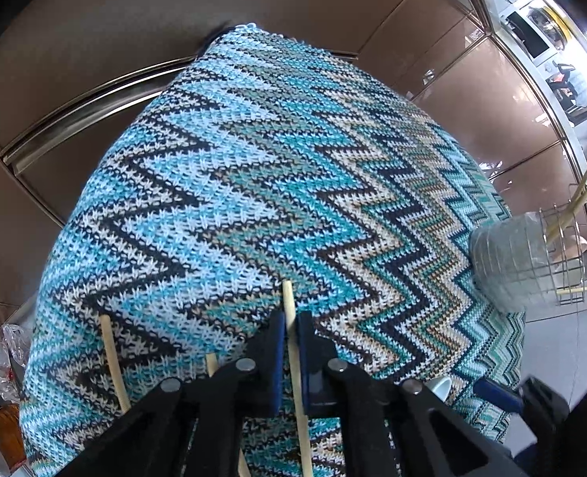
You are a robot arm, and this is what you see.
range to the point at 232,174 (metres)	0.135
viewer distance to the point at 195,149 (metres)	0.131
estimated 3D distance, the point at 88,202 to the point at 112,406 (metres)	0.107
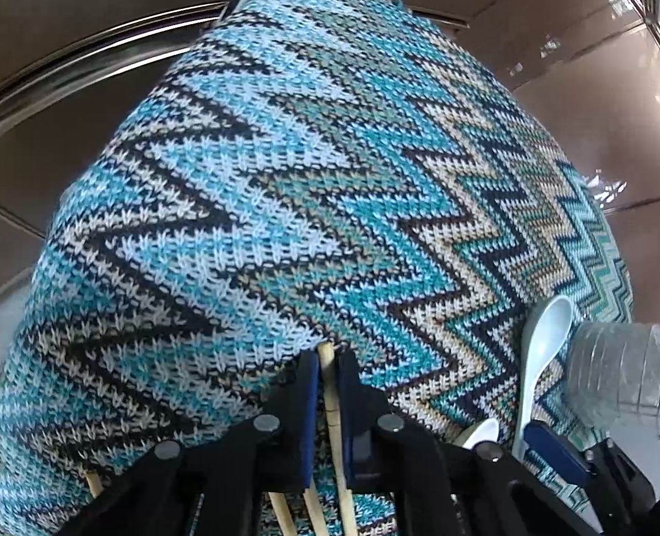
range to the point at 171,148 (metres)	0.106
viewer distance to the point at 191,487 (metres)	0.061
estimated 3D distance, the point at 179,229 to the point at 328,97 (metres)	0.091
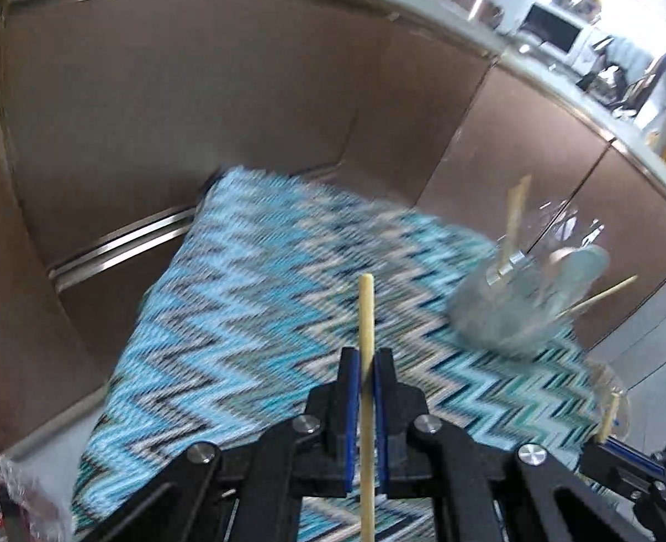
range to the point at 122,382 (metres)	0.245
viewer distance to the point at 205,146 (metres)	0.404
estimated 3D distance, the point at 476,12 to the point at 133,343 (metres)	1.533
